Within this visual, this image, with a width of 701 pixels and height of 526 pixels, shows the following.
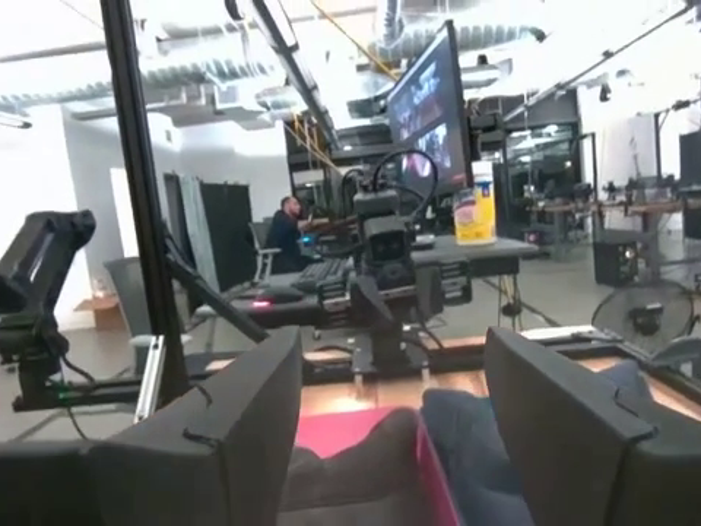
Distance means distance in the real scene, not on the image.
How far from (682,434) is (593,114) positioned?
539.0 centimetres

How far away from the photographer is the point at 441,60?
1105mm

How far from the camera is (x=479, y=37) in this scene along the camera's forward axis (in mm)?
4050

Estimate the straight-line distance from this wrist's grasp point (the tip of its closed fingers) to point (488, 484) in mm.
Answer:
300

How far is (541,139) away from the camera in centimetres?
483.6

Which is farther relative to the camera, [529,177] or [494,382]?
[529,177]

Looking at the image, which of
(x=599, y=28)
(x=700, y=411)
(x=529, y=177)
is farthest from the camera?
(x=529, y=177)

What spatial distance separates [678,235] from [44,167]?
549.6cm

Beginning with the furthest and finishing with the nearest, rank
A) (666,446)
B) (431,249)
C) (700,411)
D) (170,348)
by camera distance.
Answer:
(431,249) → (170,348) → (700,411) → (666,446)

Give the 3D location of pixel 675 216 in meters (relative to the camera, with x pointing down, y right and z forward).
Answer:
(-0.384, 2.712, 3.877)

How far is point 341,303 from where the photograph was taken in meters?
0.566

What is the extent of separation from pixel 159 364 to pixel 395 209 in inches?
18.02

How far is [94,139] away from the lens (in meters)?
4.351

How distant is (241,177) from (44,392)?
4101mm

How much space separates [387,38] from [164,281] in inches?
150.62

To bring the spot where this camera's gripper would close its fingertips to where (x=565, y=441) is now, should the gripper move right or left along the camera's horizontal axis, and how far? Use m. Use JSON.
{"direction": "right", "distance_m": 0.022}

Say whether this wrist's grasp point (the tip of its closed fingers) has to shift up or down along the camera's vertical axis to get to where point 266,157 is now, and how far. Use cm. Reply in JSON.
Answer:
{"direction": "up", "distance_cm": 108.3}

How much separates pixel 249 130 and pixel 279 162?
43.9cm

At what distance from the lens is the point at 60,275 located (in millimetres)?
826

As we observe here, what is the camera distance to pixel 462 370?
2.550ft

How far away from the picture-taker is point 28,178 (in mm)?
4132

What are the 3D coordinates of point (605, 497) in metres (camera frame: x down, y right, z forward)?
(0.033, 0.036, 0.065)

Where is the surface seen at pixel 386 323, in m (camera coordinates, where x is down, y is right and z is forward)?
(0.068, 0.040, 0.531)

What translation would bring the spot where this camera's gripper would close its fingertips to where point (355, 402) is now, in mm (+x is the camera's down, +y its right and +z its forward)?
(187, -4, 589)

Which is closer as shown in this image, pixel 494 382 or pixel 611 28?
pixel 494 382

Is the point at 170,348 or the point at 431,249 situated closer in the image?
the point at 170,348

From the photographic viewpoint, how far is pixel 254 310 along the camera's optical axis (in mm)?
1131
